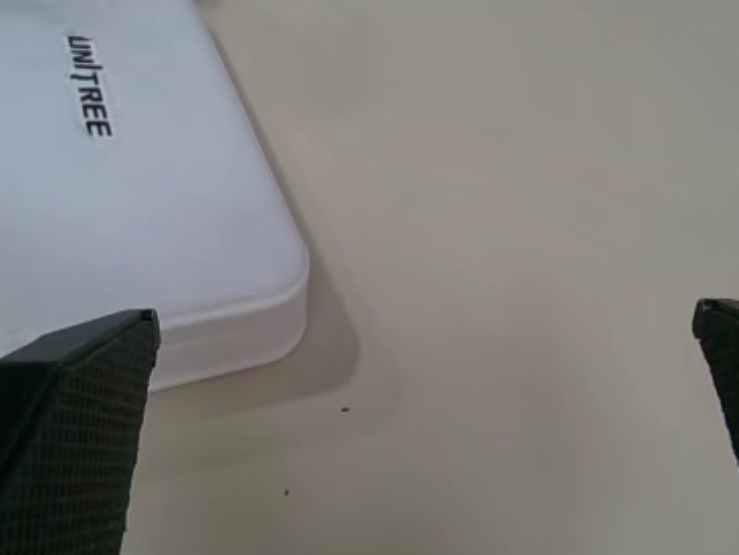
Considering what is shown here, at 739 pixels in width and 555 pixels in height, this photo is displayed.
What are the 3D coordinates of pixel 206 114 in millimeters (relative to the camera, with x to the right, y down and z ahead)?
(-44, -45, 217)

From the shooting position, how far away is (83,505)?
7.6cm

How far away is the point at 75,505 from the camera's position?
7.4 centimetres

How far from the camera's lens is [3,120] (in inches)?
7.96

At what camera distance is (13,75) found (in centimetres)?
21.5

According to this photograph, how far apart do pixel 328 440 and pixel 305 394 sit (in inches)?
0.56

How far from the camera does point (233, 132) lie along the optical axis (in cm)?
21.3

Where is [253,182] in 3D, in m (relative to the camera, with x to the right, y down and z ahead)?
(-0.029, -0.024, 0.200)

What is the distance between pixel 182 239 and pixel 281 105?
94 mm

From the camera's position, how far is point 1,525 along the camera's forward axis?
61mm

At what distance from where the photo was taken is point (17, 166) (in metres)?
0.19

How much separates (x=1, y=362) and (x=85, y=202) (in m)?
0.12

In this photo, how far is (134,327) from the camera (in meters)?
0.10

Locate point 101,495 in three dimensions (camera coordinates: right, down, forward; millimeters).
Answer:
(-27, 22, 81)

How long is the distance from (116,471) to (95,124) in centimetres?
14.1

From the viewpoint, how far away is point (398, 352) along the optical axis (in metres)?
0.20
